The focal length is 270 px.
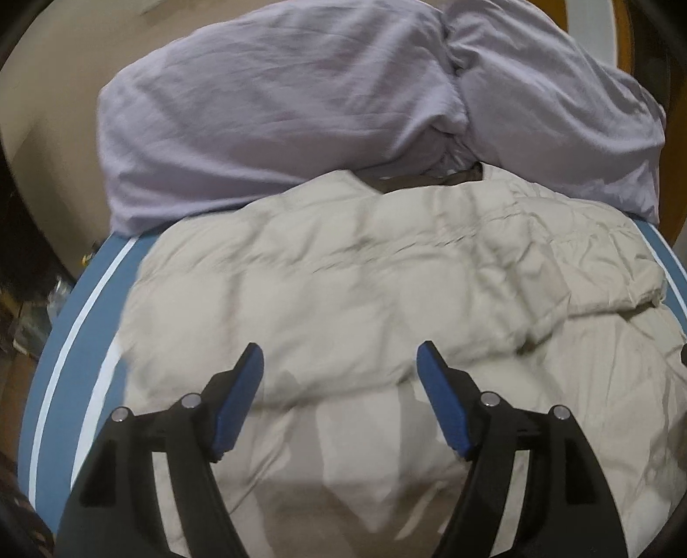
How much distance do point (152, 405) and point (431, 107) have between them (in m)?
0.417

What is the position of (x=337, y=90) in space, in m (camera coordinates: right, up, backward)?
(-0.007, 0.232, -0.271)

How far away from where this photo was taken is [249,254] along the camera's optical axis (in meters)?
0.194

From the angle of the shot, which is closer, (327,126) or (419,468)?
(419,468)

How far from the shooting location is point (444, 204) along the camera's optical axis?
19.8 cm

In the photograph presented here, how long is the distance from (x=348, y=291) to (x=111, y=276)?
14.61 inches

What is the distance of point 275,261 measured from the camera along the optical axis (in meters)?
0.187

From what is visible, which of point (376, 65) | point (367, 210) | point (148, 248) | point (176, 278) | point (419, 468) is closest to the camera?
point (419, 468)

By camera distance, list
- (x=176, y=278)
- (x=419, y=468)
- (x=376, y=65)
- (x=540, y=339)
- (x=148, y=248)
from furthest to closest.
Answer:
(x=148, y=248) → (x=376, y=65) → (x=176, y=278) → (x=540, y=339) → (x=419, y=468)

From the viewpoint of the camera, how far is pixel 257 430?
12.6 cm

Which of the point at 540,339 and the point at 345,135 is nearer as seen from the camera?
the point at 540,339

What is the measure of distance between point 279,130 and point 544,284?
31.7 cm

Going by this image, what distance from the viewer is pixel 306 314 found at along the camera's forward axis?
15.2 cm

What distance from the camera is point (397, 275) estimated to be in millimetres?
168

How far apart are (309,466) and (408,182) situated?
312mm

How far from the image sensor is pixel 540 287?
136 mm

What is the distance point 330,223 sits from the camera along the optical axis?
210 mm

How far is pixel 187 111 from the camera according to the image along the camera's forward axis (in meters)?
0.261

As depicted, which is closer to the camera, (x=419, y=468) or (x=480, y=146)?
(x=419, y=468)

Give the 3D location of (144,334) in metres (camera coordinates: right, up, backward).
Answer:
(-0.150, -0.042, -0.158)

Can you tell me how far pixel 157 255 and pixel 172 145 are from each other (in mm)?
199

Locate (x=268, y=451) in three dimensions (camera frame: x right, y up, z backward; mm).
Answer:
(-40, -92, -117)

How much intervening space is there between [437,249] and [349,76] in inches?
9.94
